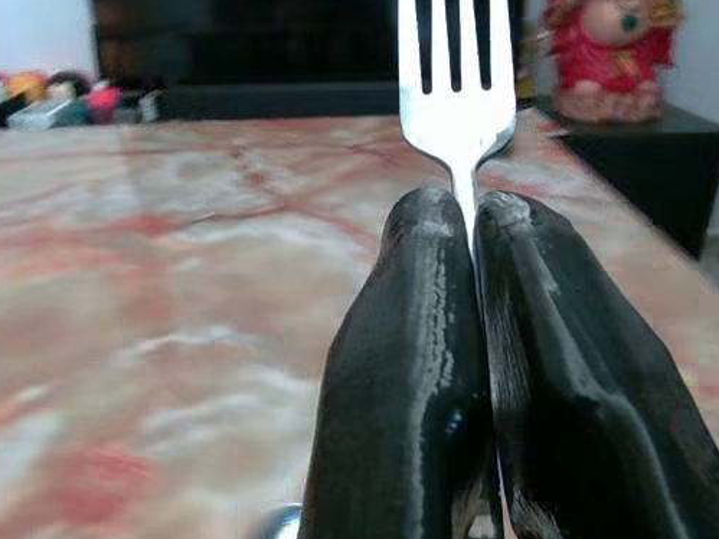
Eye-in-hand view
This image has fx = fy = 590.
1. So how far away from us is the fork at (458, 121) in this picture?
Maybe 11.4 cm.
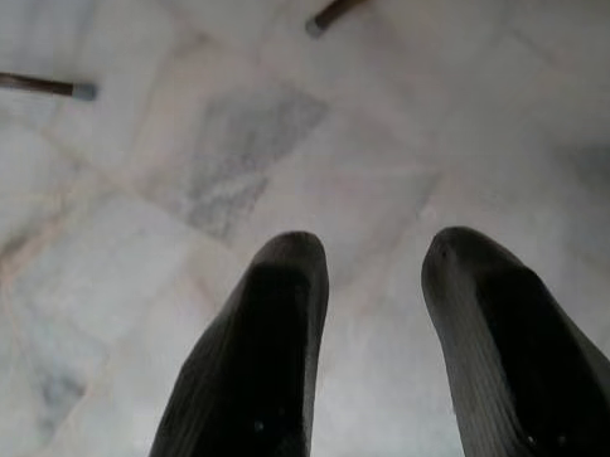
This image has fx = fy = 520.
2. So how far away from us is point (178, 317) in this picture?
Maybe 78.0 cm.
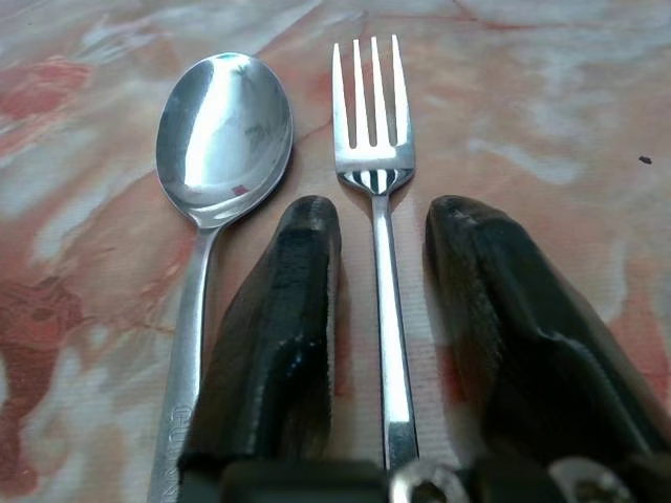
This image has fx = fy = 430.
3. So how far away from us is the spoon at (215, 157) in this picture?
Maybe 12.2 cm.
